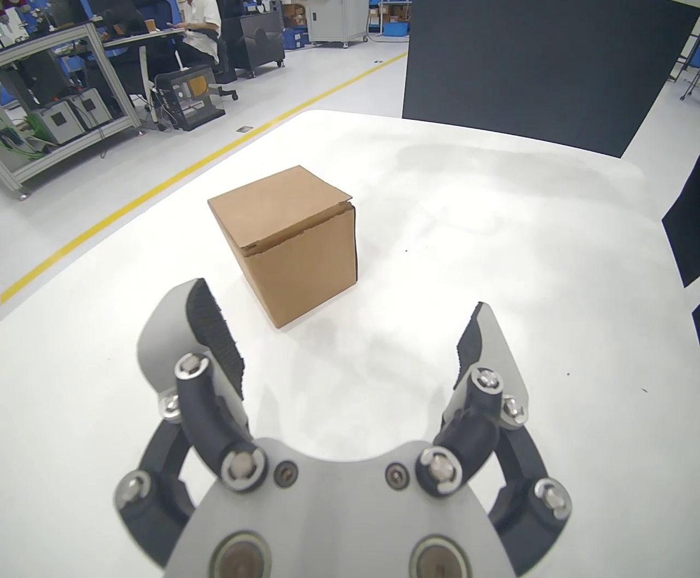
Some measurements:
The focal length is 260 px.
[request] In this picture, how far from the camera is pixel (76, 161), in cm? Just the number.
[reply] 214.0
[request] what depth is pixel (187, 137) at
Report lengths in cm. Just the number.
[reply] 222.0
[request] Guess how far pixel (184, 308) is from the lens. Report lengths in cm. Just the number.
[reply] 8.3
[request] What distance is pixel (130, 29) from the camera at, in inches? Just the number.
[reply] 76.3
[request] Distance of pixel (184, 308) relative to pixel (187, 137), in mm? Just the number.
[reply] 2851
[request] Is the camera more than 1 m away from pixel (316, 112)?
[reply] No
